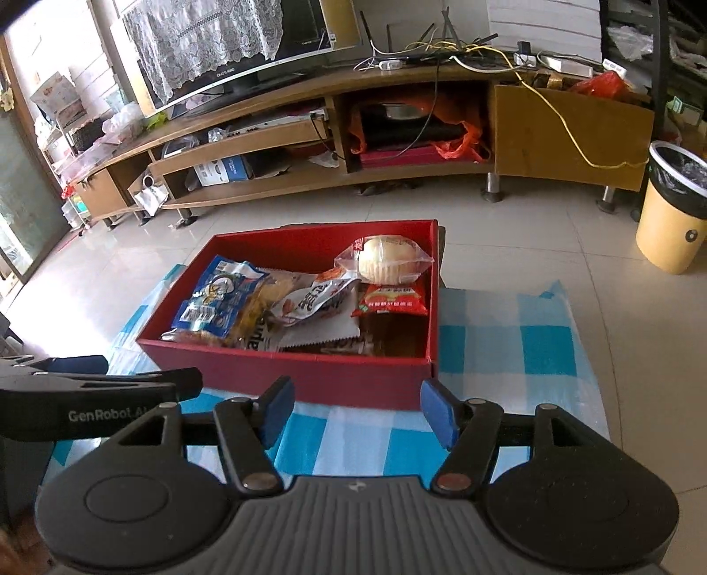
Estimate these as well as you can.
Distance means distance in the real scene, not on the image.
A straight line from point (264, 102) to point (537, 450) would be 915 mm long.
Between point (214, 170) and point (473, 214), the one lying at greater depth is point (214, 170).
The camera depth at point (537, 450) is 62 mm.
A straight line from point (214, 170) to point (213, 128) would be 182 mm long.
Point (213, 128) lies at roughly 848 mm from the camera.
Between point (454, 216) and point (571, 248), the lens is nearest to point (571, 248).
